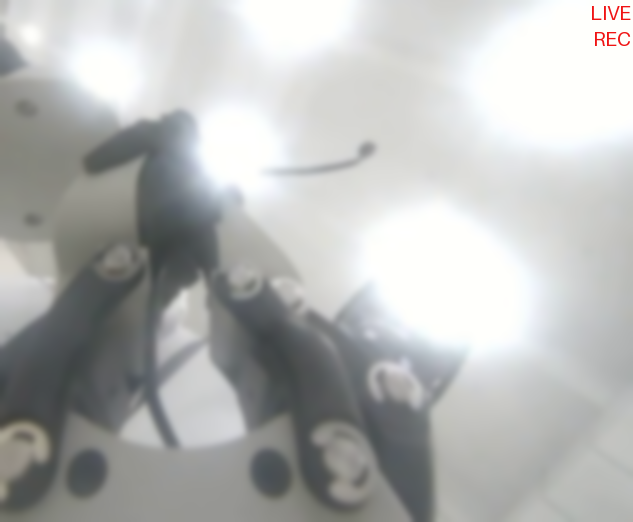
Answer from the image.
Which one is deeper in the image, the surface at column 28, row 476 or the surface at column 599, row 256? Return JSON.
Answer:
{"estimate": "surface at column 599, row 256"}
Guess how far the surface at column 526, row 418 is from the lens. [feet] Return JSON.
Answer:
{"estimate_ft": 16.7}
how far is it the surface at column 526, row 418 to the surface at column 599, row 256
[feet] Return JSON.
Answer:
{"estimate_ft": 5.5}
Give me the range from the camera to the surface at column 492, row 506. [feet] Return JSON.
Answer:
{"estimate_ft": 17.8}
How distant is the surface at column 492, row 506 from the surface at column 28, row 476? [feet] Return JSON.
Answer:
{"estimate_ft": 19.7}
